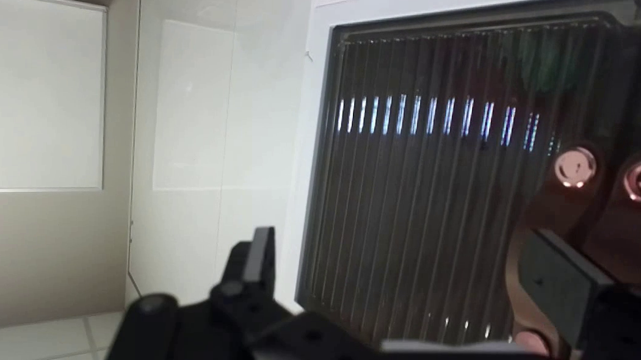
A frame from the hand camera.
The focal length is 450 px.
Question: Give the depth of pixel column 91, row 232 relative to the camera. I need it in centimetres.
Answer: approximately 218.1 centimetres

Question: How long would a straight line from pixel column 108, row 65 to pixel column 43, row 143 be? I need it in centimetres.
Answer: approximately 46.7 centimetres

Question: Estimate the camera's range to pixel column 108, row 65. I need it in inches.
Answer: approximately 83.1 inches

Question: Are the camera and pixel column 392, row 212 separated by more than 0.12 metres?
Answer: yes

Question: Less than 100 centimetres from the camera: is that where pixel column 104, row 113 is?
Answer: no

